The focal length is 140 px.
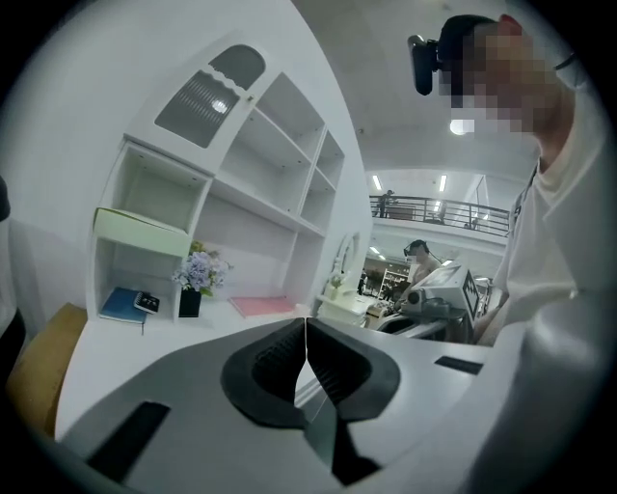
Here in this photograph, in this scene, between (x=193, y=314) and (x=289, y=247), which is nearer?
(x=193, y=314)

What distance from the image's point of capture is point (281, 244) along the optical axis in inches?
36.37

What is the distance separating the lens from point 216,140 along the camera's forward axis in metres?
0.33

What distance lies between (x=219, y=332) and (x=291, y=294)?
565mm

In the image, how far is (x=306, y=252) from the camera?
3.066ft

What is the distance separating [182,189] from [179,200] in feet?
0.14

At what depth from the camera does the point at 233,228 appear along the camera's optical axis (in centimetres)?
66.4

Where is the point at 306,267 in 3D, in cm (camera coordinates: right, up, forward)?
(0.2, -12.8, 91.6)

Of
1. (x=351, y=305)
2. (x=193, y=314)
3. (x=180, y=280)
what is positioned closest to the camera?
(x=180, y=280)

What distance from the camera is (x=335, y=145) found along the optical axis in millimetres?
810

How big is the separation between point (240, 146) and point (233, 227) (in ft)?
1.29

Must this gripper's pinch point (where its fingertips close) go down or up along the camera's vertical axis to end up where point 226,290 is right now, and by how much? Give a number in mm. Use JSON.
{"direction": "down", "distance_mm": 169}

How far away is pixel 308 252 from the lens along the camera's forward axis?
926mm

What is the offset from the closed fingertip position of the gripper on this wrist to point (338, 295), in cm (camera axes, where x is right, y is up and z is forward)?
(31.9, -42.3, 127.0)

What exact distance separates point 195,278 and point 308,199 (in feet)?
2.67

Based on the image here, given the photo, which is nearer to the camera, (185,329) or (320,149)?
(185,329)

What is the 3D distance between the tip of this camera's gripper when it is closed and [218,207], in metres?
0.66

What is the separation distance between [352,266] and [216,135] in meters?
1.89

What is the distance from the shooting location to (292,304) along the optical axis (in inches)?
35.86

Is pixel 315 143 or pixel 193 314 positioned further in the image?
pixel 315 143

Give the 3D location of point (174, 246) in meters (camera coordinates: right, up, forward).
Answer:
(-0.317, 0.003, 0.283)

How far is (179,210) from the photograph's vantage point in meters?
0.44

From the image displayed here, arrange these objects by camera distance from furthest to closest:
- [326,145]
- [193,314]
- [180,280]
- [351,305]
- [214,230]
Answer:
[351,305]
[326,145]
[214,230]
[193,314]
[180,280]

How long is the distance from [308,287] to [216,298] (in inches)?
20.62

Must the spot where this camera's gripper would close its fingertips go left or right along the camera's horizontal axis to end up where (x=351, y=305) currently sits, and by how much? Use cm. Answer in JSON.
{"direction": "right", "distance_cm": 43.8}

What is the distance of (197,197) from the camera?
0.38 metres

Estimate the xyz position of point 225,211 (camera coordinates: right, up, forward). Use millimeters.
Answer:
(-373, 166, 614)
